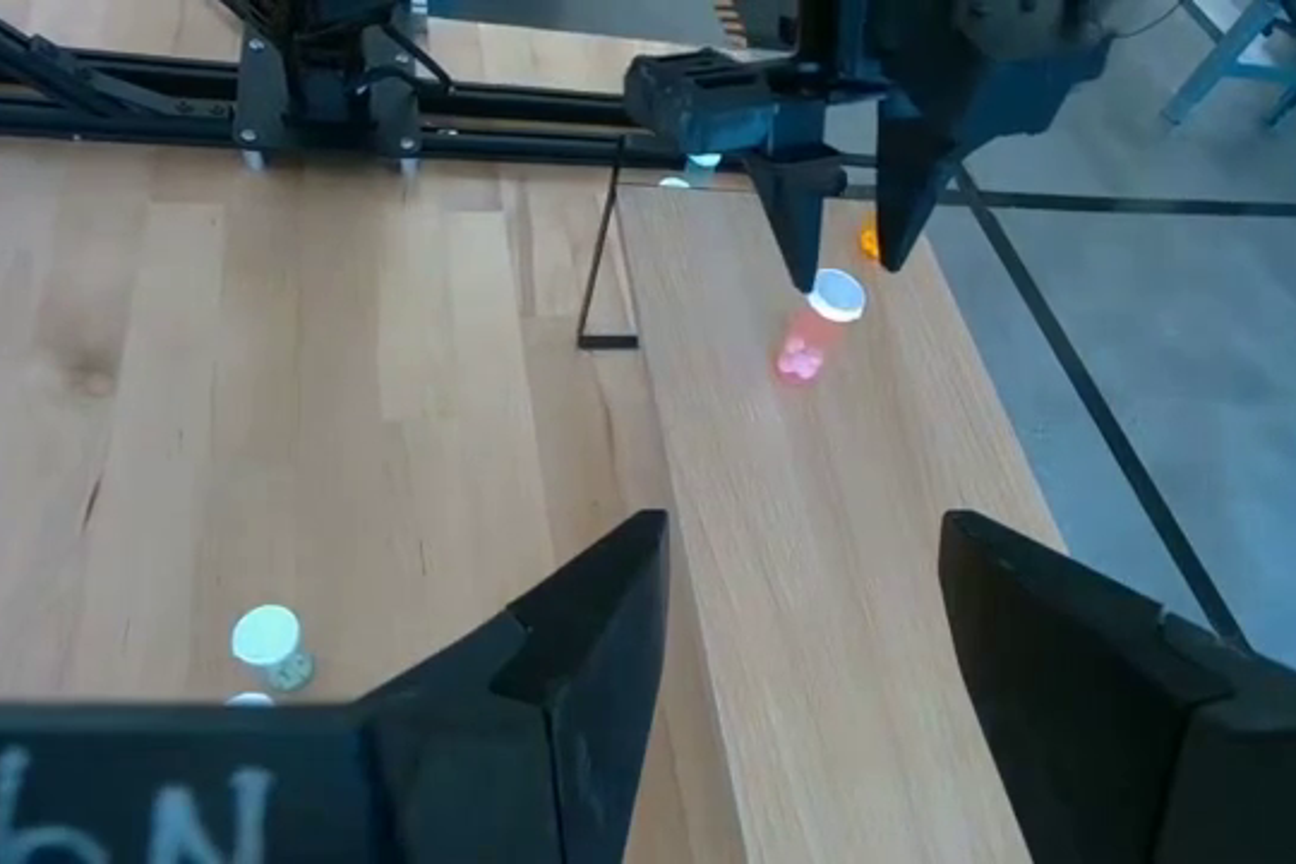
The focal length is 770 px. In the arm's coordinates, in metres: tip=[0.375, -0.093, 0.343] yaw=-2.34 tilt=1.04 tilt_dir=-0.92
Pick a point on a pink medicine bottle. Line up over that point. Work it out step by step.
Pink medicine bottle: at (802, 354)
Spot straight below the gripper: below the picture
Gap right in the picture ≈ 0.075 m
Gap up in the picture ≈ 0.216 m
Picture right, in the arm's axes = (cos(yaw), sin(yaw)) = (cos(-2.34), sin(-2.34)) = (-0.696, -0.718)
Picture up, in the arm's axes = (-sin(yaw), cos(yaw)) = (0.718, -0.696)
Move = gap right · picture right + gap up · picture up = 0.075 · (-0.696, -0.718) + 0.216 · (0.718, -0.696) = (0.103, -0.204) m
Target = tip + move = (0.375, -0.093) + (0.103, -0.204) = (0.478, -0.297) m
Length of the move = √(0.103² + (-0.204)²) = 0.229 m
Lined up before the move (within 0.02 m)? 0.229 ≥ 0.02, so no
